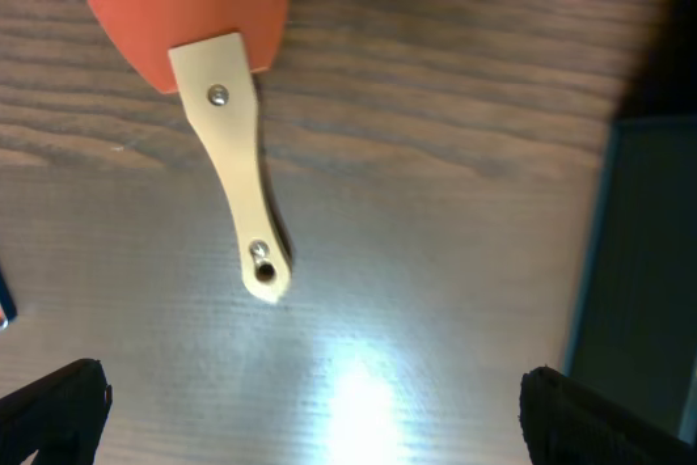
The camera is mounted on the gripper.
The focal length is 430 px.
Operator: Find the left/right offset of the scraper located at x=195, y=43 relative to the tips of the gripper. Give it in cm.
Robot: 5.4 cm to the left
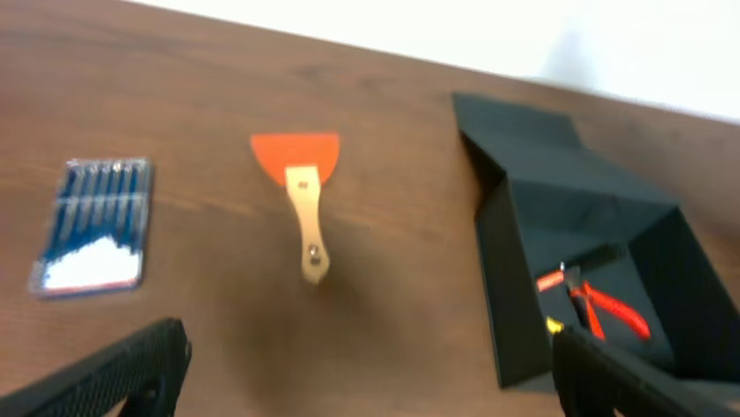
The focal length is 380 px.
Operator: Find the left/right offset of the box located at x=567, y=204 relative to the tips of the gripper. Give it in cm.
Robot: 20.4 cm to the right
